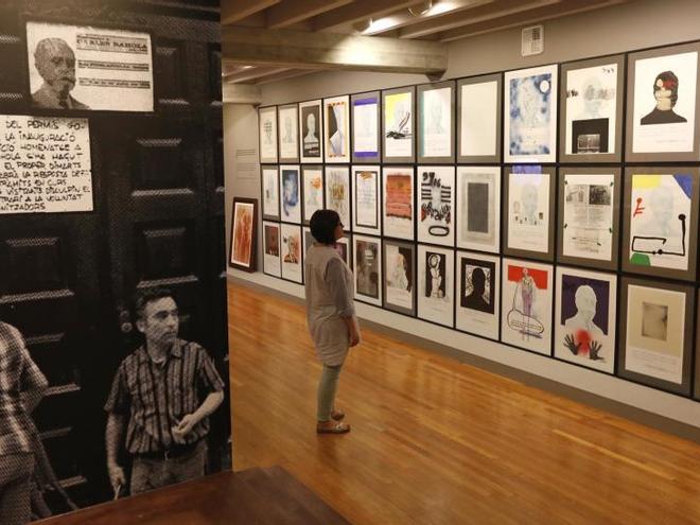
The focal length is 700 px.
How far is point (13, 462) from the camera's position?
236cm

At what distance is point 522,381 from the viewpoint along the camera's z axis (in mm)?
5735

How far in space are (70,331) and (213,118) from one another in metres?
0.90

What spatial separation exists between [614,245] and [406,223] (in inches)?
96.9

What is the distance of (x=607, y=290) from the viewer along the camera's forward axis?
5154 mm

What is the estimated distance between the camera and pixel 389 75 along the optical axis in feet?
23.2

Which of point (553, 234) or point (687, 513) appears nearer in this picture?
point (687, 513)

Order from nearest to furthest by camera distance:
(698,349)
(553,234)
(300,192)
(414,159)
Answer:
(698,349), (553,234), (414,159), (300,192)

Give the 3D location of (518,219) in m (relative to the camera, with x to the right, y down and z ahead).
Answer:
(1.40, -0.36, 5.84)

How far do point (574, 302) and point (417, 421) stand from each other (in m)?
1.58

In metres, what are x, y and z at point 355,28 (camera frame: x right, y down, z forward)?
(0.05, -1.98, 5.91)

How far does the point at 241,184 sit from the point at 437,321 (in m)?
4.83

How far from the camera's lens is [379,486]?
3979 millimetres

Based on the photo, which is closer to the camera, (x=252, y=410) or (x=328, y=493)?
(x=328, y=493)

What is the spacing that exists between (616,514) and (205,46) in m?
3.04

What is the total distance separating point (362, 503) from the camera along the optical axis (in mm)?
3785

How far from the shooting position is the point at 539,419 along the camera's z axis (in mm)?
4953

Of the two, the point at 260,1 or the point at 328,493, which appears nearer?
the point at 328,493

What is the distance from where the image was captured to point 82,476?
8.13 feet

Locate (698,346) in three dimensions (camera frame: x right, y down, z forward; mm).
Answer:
(2288, 550, 4601)

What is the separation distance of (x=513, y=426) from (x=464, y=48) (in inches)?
132

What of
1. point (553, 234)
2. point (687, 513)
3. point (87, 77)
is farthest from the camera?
point (553, 234)

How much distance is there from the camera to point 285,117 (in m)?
9.03
